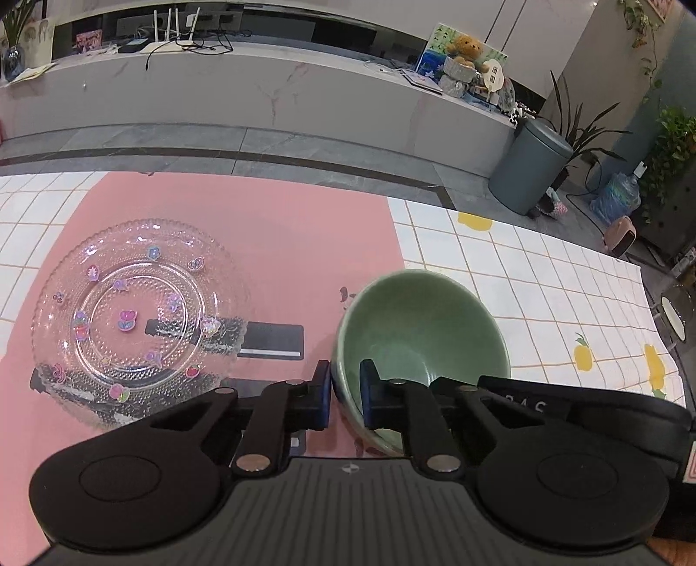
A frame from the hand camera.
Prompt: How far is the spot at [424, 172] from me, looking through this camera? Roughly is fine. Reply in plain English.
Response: It's about 126 cm away.

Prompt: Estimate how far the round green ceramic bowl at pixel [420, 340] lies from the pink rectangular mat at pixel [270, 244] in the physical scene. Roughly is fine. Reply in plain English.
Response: Just about 14 cm.

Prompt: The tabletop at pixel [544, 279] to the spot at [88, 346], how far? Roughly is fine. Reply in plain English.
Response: Approximately 43 cm.

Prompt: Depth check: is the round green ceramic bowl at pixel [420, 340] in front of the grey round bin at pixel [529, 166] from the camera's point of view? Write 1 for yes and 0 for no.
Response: 1

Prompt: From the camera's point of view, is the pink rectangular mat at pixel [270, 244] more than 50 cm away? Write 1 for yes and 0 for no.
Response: 0

